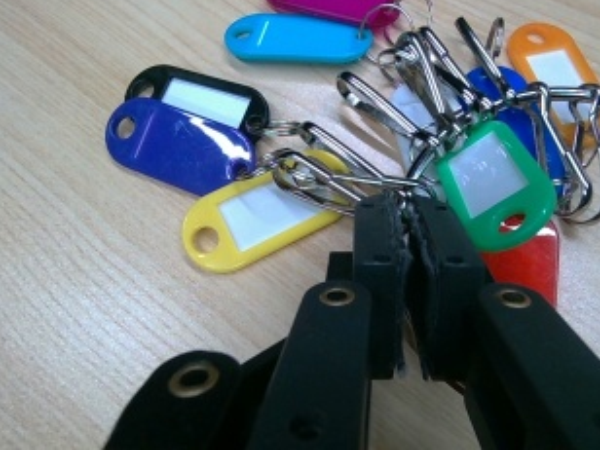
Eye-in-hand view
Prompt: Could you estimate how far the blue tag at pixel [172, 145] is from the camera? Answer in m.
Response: 0.121 m

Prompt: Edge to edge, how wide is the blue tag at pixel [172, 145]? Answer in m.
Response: 0.021 m

